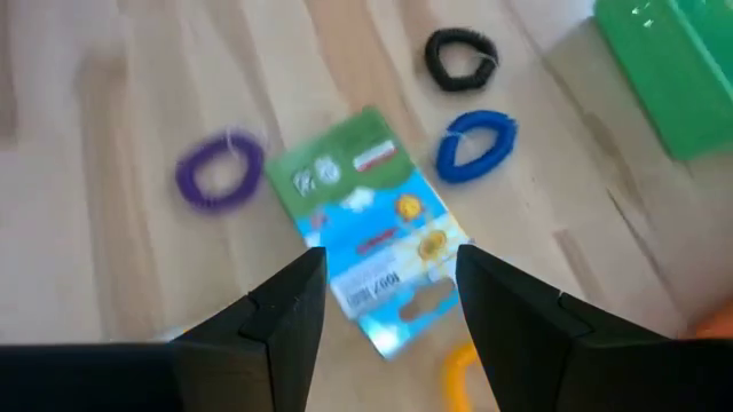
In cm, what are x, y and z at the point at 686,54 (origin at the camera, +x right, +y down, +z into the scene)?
(17.1, -8.0, 19.6)

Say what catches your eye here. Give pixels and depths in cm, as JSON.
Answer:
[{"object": "green printed box", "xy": [369, 242], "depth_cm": 18.8}]

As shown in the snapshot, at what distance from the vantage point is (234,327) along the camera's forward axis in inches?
2.42

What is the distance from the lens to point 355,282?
7.12 inches

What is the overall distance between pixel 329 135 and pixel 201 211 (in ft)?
0.30

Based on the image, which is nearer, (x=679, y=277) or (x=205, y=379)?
(x=205, y=379)

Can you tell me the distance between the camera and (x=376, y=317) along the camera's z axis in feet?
0.56

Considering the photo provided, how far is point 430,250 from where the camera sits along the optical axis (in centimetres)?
18.6

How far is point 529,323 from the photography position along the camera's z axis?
69mm

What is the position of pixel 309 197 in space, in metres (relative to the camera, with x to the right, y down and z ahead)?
(-0.029, -0.004, 0.196)

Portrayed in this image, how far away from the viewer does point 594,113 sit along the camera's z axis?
0.24 meters

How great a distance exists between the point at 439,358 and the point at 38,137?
0.29 meters

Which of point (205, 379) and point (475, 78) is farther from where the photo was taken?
point (475, 78)

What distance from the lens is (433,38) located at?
25.4cm

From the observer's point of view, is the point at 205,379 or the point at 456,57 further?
the point at 456,57

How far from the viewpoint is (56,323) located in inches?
8.03

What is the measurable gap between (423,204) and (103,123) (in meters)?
0.22

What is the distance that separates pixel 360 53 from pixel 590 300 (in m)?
0.21
